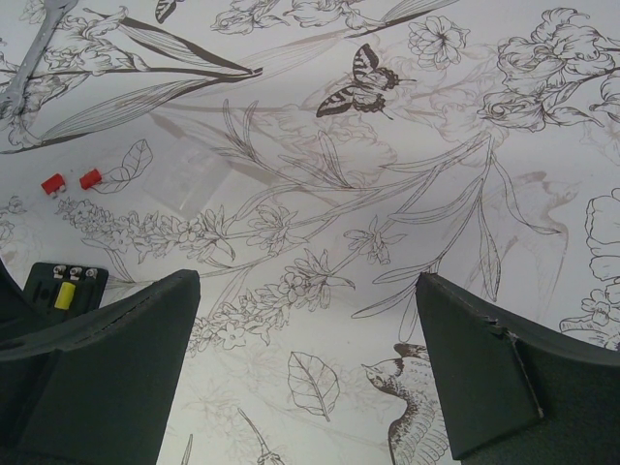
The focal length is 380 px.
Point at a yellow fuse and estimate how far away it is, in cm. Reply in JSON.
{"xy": [68, 290], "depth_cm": 28.2}
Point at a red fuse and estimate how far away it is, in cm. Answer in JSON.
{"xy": [91, 178], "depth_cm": 34.6}
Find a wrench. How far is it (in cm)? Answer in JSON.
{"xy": [12, 99], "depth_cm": 39.8}
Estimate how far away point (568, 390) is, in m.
0.063
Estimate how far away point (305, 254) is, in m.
0.294
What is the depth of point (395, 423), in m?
0.245
